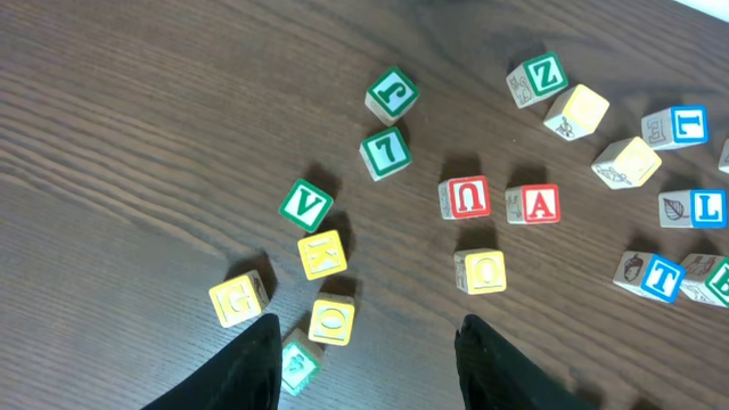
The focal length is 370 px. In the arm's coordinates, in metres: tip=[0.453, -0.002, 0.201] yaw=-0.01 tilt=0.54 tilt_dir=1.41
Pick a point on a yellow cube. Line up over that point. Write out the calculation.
Yellow cube: at (320, 246)
Where the gripper would land: (342, 269)
Error right in the picture: about -0.016 m
Error up in the picture: about 0.017 m
Picture right, in the arm's axes = (cos(yaw), sin(yaw)) = (cos(-0.01), sin(-0.01)) = (1.000, -0.010)
Picture up, in the arm's axes = (-sin(yaw), cos(yaw)) = (0.010, 1.000)
Move = error right * picture right + error up * picture up = -0.016 * (1.000, -0.010) + 0.017 * (0.010, 1.000) = (-0.016, 0.017) m
New position = tip + move = (0.453, -0.002) + (-0.016, 0.017) = (0.437, 0.015) m
Distance to move = sqrt((-0.016)^2 + 0.017^2) = 0.023 m
Lined up to begin with (within 0.02 m)? 0.023 >= 0.02, so no
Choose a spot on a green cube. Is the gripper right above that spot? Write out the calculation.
Green cube: at (308, 203)
Where the gripper would land: (342, 269)
Error right in the picture: about -0.026 m
Error up in the picture: about 0.048 m
Picture right, in the arm's axes = (cos(yaw), sin(yaw)) = (cos(-0.01), sin(-0.01)) = (1.000, -0.010)
Picture up, in the arm's axes = (-sin(yaw), cos(yaw)) = (0.010, 1.000)
Move = error right * picture right + error up * picture up = -0.026 * (1.000, -0.010) + 0.048 * (0.010, 1.000) = (-0.026, 0.048) m
New position = tip + move = (0.453, -0.002) + (-0.026, 0.048) = (0.427, 0.046) m
Distance to move = sqrt((-0.026)^2 + 0.048^2) = 0.055 m
Lined up (within 0.02 m)? 0.055 >= 0.02, so no
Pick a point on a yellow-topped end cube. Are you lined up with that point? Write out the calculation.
Yellow-topped end cube: at (480, 262)
Where the gripper would land: (342, 269)
Error right in the picture: about 0.103 m
Error up in the picture: about 0.006 m
Picture right, in the arm's axes = (cos(yaw), sin(yaw)) = (cos(-0.01), sin(-0.01)) = (1.000, -0.010)
Picture up, in the arm's axes = (-sin(yaw), cos(yaw)) = (0.010, 1.000)
Move = error right * picture right + error up * picture up = 0.103 * (1.000, -0.010) + 0.006 * (0.010, 1.000) = (0.103, 0.005) m
New position = tip + move = (0.453, -0.002) + (0.103, 0.005) = (0.556, 0.003) m
Distance to move = sqrt(0.103^2 + 0.005^2) = 0.103 m
Lined up (within 0.02 m)? 0.103 >= 0.02, so no
